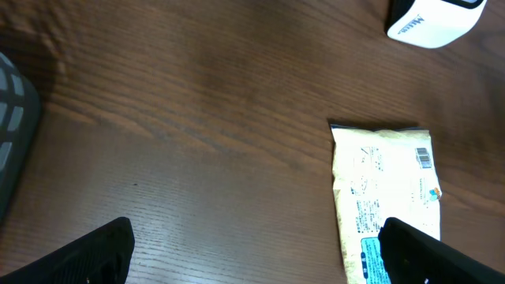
Q: Give the lateral move that would center the gripper on the packet near (387, 186). Reply in plain English.
A: That's 15.6 cm right.
Q: How far am I from the small barcode near (423, 155), measured at the fingertips? Reply in plain English.
A: Around 28.4 cm, I'd say.
